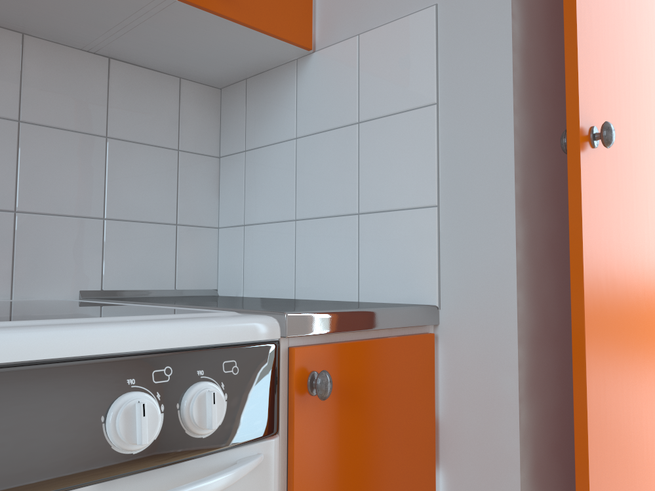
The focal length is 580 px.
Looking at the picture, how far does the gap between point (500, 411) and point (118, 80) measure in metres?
1.07

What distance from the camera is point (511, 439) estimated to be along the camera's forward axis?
0.93m

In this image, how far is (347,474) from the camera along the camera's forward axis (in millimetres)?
851

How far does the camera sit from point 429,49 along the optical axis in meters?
1.07

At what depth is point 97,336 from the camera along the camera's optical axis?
0.59 metres

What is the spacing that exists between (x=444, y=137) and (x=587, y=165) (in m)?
0.26

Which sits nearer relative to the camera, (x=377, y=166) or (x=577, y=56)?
(x=577, y=56)

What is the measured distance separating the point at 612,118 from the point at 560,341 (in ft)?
1.28

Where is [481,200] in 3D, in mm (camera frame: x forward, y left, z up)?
(988, -259, 76)

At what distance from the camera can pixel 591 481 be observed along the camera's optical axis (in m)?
0.84

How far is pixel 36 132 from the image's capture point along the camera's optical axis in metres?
1.19

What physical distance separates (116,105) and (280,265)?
527 millimetres

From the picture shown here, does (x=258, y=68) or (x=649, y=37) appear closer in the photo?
(x=649, y=37)

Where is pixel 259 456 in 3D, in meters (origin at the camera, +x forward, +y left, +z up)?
(0.72, 0.08, -0.26)

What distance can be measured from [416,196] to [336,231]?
0.21 m

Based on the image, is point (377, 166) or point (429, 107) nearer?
point (429, 107)

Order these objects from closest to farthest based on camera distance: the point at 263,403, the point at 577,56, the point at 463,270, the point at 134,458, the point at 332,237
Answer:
1. the point at 134,458
2. the point at 263,403
3. the point at 577,56
4. the point at 463,270
5. the point at 332,237

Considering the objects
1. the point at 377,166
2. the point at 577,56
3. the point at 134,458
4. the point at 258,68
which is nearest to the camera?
the point at 134,458

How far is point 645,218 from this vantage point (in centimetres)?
101

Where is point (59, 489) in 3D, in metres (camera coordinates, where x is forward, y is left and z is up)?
(0.54, 0.25, -0.23)

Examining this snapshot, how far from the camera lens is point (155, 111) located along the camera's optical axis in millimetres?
1389

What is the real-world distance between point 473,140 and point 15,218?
2.97 feet

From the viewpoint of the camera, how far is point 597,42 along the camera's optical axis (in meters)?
0.92
